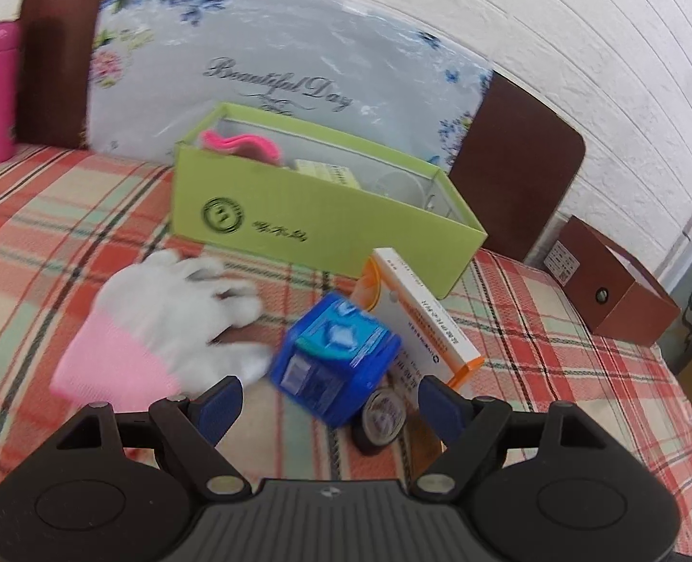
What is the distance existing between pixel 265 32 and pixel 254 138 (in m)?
0.192

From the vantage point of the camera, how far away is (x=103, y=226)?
0.266 meters

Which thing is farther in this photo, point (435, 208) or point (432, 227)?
point (435, 208)

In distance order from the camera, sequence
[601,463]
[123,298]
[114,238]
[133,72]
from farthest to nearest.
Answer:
[133,72] > [114,238] > [123,298] > [601,463]

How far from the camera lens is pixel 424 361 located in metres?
0.232

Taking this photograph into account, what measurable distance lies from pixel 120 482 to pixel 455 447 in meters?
0.073

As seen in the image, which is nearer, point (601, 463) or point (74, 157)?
point (601, 463)

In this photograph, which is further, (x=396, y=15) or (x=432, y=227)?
(x=396, y=15)

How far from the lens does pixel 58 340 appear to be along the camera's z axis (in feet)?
0.575

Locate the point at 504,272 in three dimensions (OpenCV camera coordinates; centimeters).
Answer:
(22.5, -1.3, 47.0)

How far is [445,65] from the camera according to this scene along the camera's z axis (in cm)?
36.1

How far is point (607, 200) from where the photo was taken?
524mm

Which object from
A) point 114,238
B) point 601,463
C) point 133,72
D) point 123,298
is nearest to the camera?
point 601,463

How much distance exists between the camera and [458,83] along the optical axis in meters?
0.376

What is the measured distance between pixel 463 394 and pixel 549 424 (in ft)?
0.682

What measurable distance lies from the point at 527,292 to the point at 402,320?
0.989 feet

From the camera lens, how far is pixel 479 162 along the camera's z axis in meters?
0.446

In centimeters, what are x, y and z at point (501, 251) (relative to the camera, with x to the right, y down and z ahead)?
(25.3, -4.9, 54.2)

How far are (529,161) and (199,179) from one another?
436 mm

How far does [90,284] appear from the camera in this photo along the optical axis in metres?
0.218

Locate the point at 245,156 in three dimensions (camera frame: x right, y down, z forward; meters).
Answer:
(-0.076, -0.095, 0.253)

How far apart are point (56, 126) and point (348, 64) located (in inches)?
15.66

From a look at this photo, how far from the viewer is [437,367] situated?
223mm
